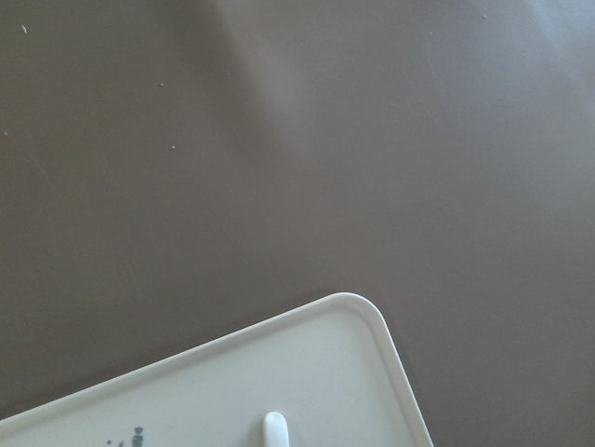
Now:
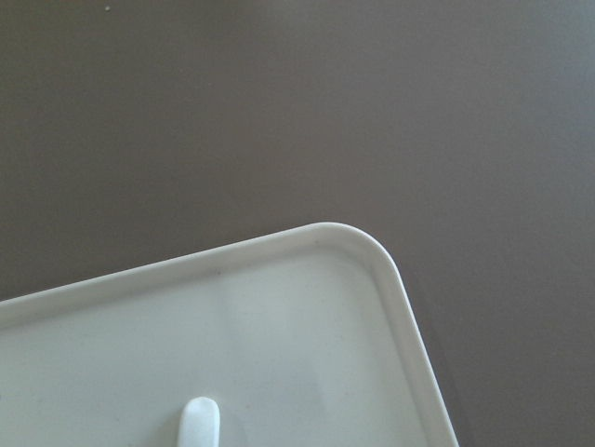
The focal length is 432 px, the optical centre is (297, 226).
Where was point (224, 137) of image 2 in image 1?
[265, 237]
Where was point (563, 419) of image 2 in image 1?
[483, 400]
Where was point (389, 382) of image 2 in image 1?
[382, 389]
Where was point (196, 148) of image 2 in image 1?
[248, 246]
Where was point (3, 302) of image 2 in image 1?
[140, 366]
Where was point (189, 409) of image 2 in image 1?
[267, 420]
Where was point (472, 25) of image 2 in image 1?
[417, 145]
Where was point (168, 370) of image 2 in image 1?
[249, 397]
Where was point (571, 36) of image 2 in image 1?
[479, 149]
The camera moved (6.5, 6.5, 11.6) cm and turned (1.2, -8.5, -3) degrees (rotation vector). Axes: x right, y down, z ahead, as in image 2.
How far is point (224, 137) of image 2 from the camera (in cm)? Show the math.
Same point in image 1: (265, 237)
Lens distortion: small
With the camera's turn undone = (265, 237) rotated by (-1.2, 8.5, 3) degrees = (328, 246)
Shift in y = 246 - 137 = 109 px
Pixels from centre = 246 - 226 = 20 px
Depth = (focal length × move down - pixels from centre × move ahead) / shift = (432 × 6.5 - 20 × 11.6) / 109 = (2808 - 232) / 109 = 2576 / 109 = 23.6 cm
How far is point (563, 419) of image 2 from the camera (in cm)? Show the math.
Same point in image 1: (483, 400)
Lens distortion: small
With the camera's turn undone = (483, 400) rotated by (-1.2, 8.5, 3) degrees = (556, 437)
Shift in y = 437 - 419 = 18 px
Pixels from centre = 437 - 226 = 211 px
Depth = (focal length × move down - pixels from centre × move ahead) / shift = (432 × 6.5 - 211 × 11.6) / 18 = (2808 - 2447.6) / 18 = 360.4 / 18 = 20.0 cm
